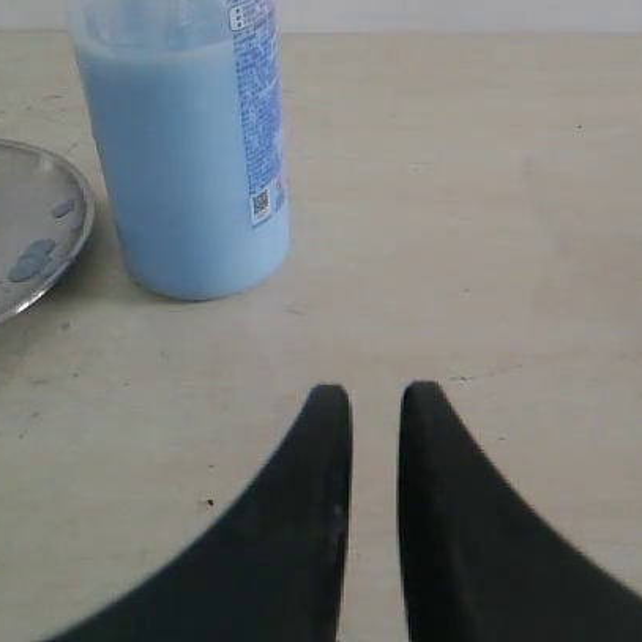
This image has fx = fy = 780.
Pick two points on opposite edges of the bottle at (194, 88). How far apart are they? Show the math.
Physical span ≈ 8.4 cm
Edges: (86, 97), (278, 82)
Span in the image = sqrt((278 - 86)^2 + (97 - 82)^2) = 193 px
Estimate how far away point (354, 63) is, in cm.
63.6
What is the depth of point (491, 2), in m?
0.670
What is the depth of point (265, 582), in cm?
6.7
